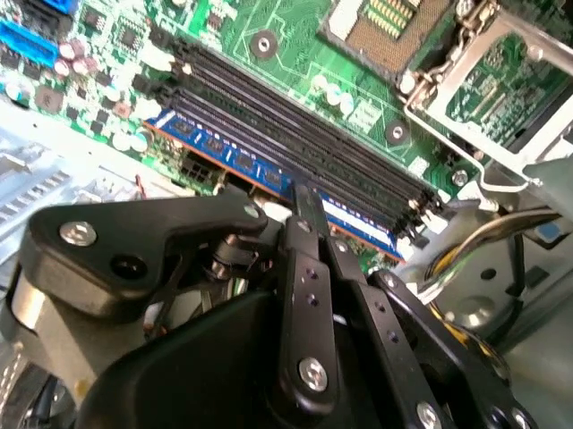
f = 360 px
- camera-nearest of the point at (x=407, y=63) and the point at (x=407, y=245): The point at (x=407, y=63).
- nearer of the point at (x=499, y=299) and the ram at (x=269, y=173): The ram at (x=269, y=173).
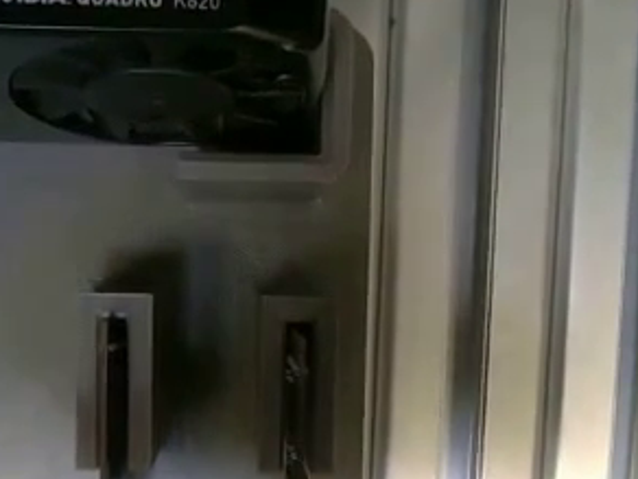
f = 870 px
- camera-nearest of the point at (x=110, y=434) and the point at (x=628, y=40): The point at (x=110, y=434).
- nearer of the point at (x=540, y=182) and the point at (x=16, y=14): The point at (x=16, y=14).
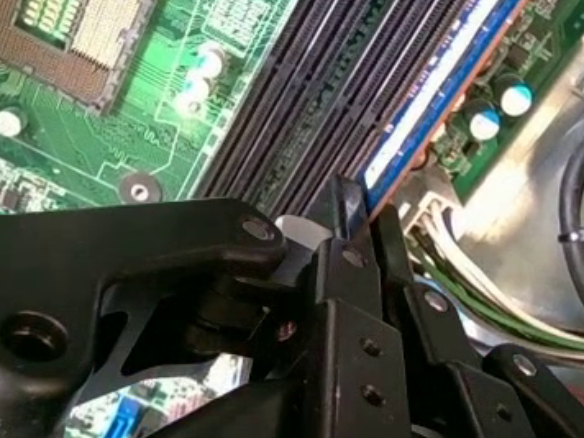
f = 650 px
- camera-nearest of the point at (x=260, y=222) and the ram at (x=458, y=61): The point at (x=260, y=222).
- nearer of the point at (x=323, y=122) and the point at (x=209, y=327): The point at (x=209, y=327).
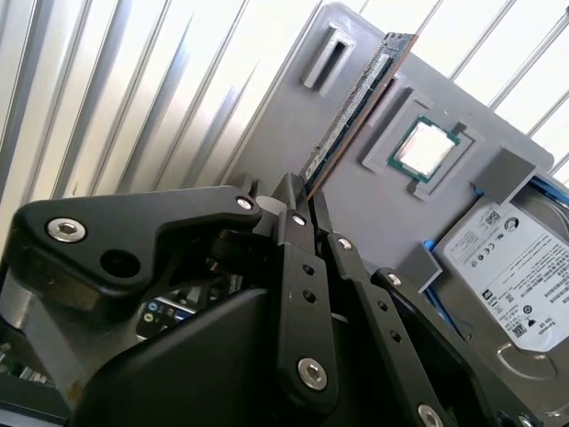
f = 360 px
- camera-nearest of the ram at (x=352, y=106) and the silver hard drive at (x=514, y=267): The ram.
- nearer of the flat grey plastic holder tray at (x=375, y=224) and the point at (x=300, y=84): The point at (x=300, y=84).
